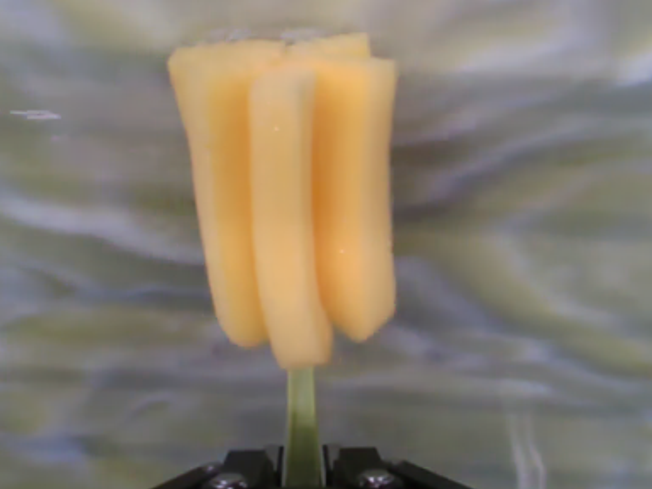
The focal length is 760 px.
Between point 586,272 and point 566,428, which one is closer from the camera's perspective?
point 586,272

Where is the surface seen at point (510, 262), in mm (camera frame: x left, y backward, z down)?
(-55, -230, 5)

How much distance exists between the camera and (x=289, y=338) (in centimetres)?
15.3

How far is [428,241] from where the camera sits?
22.5 cm

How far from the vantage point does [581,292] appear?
0.24 meters

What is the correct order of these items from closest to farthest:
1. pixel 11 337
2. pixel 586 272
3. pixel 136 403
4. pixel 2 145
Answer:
pixel 2 145, pixel 586 272, pixel 11 337, pixel 136 403

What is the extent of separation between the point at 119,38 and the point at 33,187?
0.181 feet

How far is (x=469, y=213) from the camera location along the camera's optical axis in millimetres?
219

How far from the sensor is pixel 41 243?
8.99 inches

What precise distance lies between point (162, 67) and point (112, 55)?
1.2cm

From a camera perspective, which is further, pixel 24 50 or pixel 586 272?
pixel 586 272

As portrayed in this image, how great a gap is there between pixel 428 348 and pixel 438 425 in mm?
41

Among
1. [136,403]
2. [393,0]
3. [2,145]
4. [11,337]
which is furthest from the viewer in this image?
[136,403]

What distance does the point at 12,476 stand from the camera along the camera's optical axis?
30.5 centimetres

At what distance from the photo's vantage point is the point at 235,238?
0.499ft

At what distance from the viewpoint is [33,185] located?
215 mm

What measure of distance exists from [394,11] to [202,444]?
18.0 centimetres

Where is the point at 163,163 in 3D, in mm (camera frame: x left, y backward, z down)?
(44, -210, -22)

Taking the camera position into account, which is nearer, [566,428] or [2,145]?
[2,145]

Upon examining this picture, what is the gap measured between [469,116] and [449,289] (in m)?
0.06

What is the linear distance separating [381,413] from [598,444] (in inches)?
3.22

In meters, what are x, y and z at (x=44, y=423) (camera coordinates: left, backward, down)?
(0.104, -0.283, 0.066)

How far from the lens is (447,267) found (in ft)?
0.76
